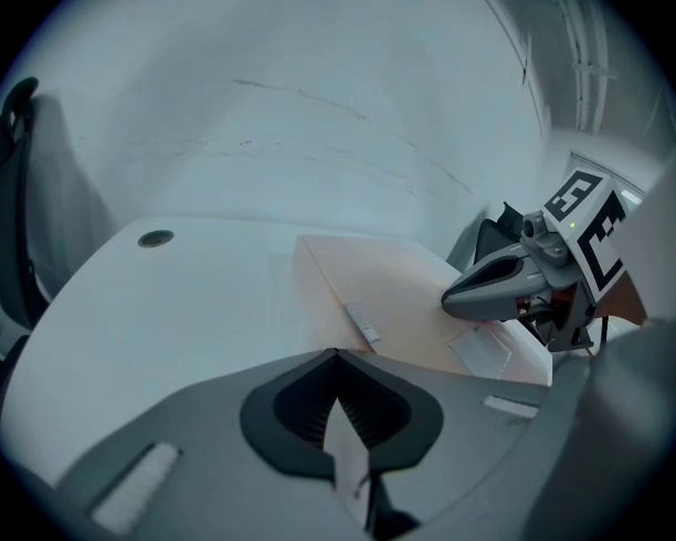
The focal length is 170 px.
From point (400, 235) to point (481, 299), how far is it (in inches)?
21.74

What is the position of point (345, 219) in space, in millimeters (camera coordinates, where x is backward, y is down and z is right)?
(-495, -157, 22)

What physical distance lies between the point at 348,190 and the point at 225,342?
0.451m

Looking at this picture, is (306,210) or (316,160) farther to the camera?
(306,210)

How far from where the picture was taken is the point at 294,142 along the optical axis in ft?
1.061

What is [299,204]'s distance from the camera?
0.417 meters

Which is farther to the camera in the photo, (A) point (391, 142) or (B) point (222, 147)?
(A) point (391, 142)

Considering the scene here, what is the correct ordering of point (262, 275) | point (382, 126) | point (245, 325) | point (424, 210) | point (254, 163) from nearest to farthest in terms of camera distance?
point (245, 325)
point (262, 275)
point (254, 163)
point (382, 126)
point (424, 210)

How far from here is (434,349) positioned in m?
0.135

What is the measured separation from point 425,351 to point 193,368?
0.212 meters

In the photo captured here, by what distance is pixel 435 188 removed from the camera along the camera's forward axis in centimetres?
56.1

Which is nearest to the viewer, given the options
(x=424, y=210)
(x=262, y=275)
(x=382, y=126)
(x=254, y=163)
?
(x=262, y=275)

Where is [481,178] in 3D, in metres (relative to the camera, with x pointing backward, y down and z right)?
(-0.631, -0.471, 0.733)

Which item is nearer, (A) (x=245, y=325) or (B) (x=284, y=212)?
(A) (x=245, y=325)

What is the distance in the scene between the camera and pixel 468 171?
1.886ft

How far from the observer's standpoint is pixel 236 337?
154mm

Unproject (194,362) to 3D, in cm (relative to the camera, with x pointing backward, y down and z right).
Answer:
(-11.5, 8.6, -13.2)

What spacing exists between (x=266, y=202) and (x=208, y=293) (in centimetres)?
28.2

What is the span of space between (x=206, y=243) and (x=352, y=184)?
390mm

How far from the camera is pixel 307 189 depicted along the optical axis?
1.317 ft

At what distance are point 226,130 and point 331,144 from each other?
0.245 meters

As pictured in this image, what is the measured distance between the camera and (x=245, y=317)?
177 millimetres

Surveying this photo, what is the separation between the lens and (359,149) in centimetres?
38.6
